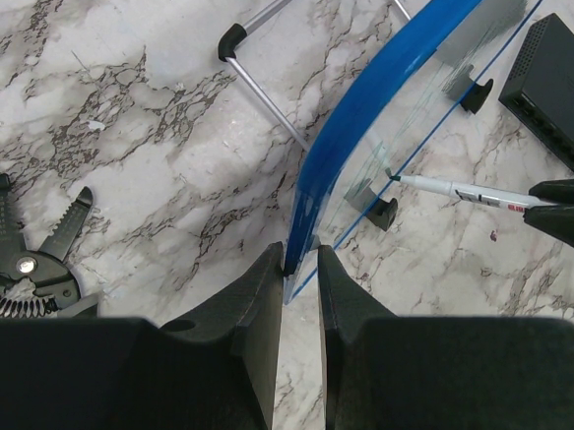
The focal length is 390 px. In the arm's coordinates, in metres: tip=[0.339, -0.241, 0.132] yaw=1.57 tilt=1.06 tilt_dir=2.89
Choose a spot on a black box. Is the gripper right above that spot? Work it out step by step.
Black box: pixel (558, 91)
Going straight down, the gripper lands at: (239, 254)
Gap right in the picture: about 0.284 m
Gap up in the picture: about 0.150 m
Picture right, in the arm's axes = (cos(yaw), sin(yaw)) = (cos(1.57), sin(1.57)) = (0.001, 1.000)
Picture up, in the arm's axes = (-sin(yaw), cos(yaw)) = (-1.000, 0.001)
Move = gap right * picture right + gap up * picture up = 0.284 * (0.001, 1.000) + 0.150 * (-1.000, 0.001) = (-0.150, 0.284) m
New position = tip + move = (0.339, -0.241) + (-0.150, 0.284) = (0.189, 0.043) m
Length of the move = sqrt((-0.150)^2 + 0.284^2) = 0.321 m
Lined up (within 0.02 m)? 0.321 >= 0.02, so no
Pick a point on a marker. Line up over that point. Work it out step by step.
Marker: pixel (499, 199)
Going straight down, the gripper lands at: (239, 254)
Gap right in the picture: about 0.122 m
Gap up in the picture: about 0.030 m
Picture right, in the arm's axes = (cos(yaw), sin(yaw)) = (cos(1.57), sin(1.57)) = (0.001, 1.000)
Picture up, in the arm's axes = (-sin(yaw), cos(yaw)) = (-1.000, 0.001)
Move = gap right * picture right + gap up * picture up = 0.122 * (0.001, 1.000) + 0.030 * (-1.000, 0.001) = (-0.030, 0.122) m
New position = tip + move = (0.339, -0.241) + (-0.030, 0.122) = (0.309, -0.119) m
Length of the move = sqrt((-0.030)^2 + 0.122^2) = 0.126 m
Lined up before moving (within 0.02 m)? 0.126 >= 0.02, so no
